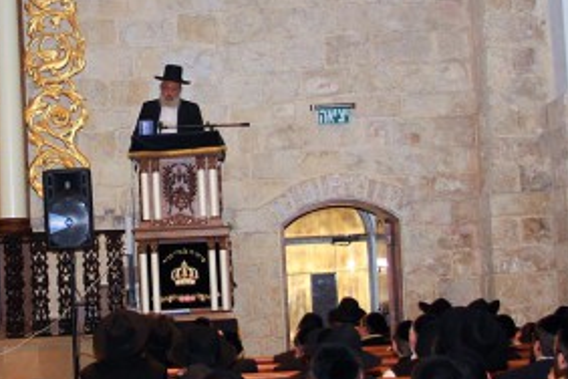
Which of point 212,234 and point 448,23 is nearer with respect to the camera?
point 212,234

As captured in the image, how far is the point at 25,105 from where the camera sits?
592 inches

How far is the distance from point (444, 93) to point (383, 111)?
64 centimetres

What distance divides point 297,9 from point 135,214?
2.69 m

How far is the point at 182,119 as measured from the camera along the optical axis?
1412cm

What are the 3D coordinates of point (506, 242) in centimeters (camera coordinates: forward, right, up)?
(1500, 215, -52)

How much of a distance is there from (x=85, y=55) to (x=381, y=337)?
468 cm

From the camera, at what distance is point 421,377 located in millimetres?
5936

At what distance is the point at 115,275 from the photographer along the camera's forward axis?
13.9 metres

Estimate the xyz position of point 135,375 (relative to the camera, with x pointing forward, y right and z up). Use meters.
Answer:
(8.76, -0.85, -1.08)

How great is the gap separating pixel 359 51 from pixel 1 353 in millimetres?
5169

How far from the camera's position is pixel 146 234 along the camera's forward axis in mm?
13133

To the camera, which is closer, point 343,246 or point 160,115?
point 160,115

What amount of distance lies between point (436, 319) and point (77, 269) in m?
6.32

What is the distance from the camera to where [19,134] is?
47.9 feet

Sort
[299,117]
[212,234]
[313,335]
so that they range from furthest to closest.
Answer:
[299,117] > [212,234] > [313,335]

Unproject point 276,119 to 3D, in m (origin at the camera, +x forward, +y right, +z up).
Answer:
(15.51, -0.07, 0.71)

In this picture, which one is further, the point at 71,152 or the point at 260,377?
the point at 71,152

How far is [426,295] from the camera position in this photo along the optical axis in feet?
50.9

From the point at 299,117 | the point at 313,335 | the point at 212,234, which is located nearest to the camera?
the point at 313,335

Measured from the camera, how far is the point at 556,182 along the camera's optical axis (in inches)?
583

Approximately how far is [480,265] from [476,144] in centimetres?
123

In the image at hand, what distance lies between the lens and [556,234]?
14.9 m
